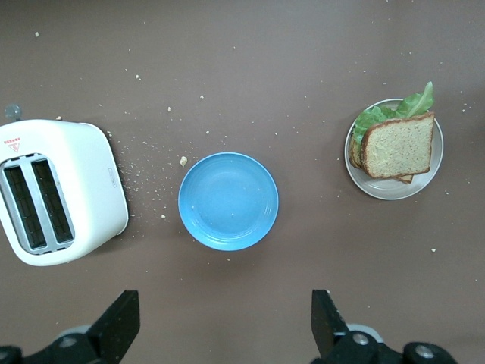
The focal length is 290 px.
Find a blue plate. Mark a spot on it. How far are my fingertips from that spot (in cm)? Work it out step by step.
Where the fingertips would meet: at (226, 296), depth ≈ 16.4 cm
Blue plate: at (228, 195), depth ≈ 59.6 cm
Ahead = object depth - fingertip depth = 59.6 - 16.4 = 43.2 cm
Right of the fingertips ≈ -2.3 cm
Down from the fingertips ≈ -4.2 cm
Distance = √(ahead² + right² + down²) = √(43.2² + (-2.3)² + (-4.2)²) = 43.5 cm
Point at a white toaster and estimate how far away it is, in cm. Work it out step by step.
Position in the image: (63, 204)
Opposite edges: (64, 121), (64, 262)
Size in pixels = 262 - 121 = 141 px
Actual size ≈ 21.8 cm
Distance = focal length · actual size / size in pixels = 290 · 21.8 / 141 = 44.8 cm
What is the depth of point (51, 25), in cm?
55.2
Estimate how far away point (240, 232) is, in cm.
60.6
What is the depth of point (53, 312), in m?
0.628
